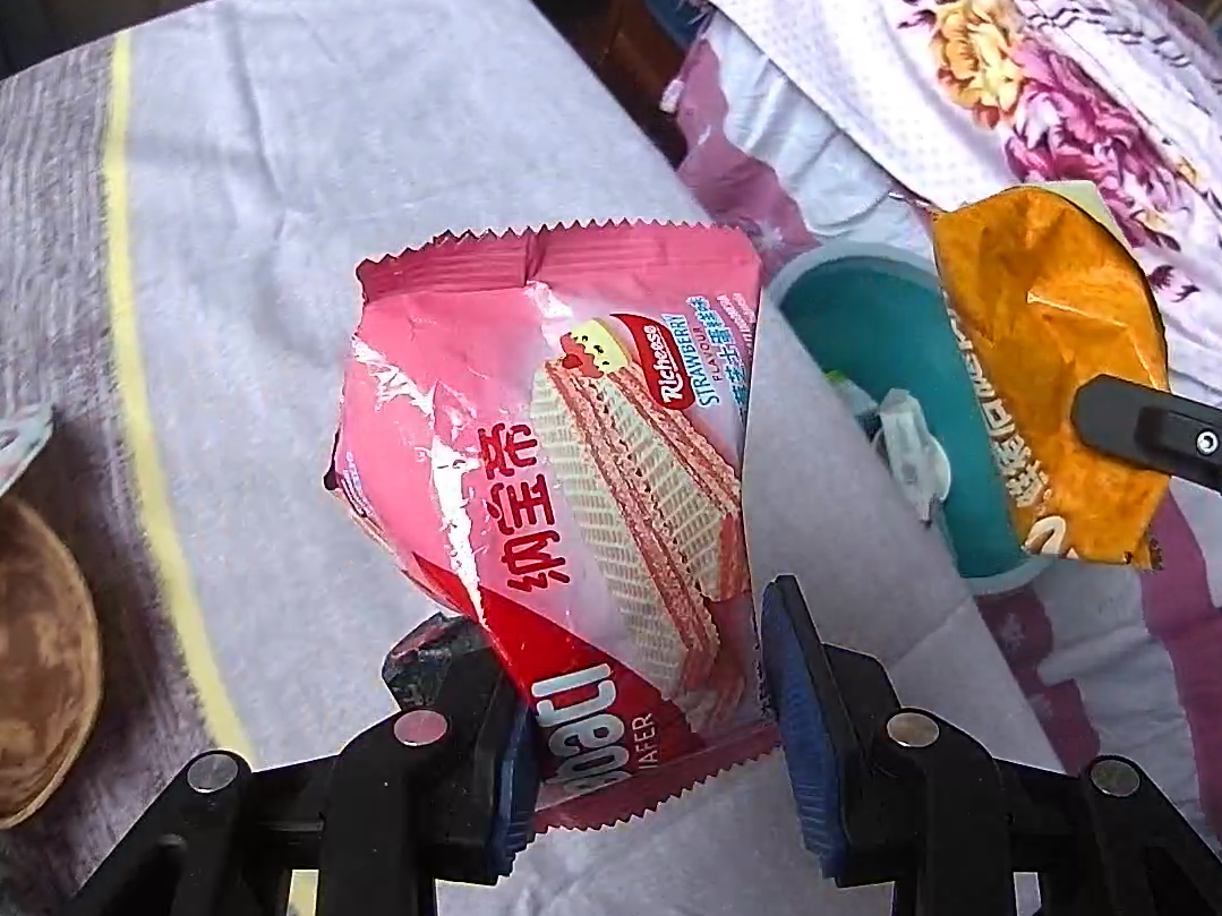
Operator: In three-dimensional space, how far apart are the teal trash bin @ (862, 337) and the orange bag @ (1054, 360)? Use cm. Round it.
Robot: I'd say 35 centimeters.
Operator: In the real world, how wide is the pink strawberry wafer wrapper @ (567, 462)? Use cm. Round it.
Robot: I'd put it at 5 centimeters.
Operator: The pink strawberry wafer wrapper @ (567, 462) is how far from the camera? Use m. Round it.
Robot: It's roughly 0.09 meters from the lens.
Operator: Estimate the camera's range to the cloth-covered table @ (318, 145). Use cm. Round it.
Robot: The camera is 27 centimeters from the cloth-covered table @ (318, 145).
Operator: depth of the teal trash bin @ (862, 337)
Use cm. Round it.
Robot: Close to 50 centimeters.
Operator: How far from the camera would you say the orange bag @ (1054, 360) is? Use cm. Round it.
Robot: That's 15 centimeters.
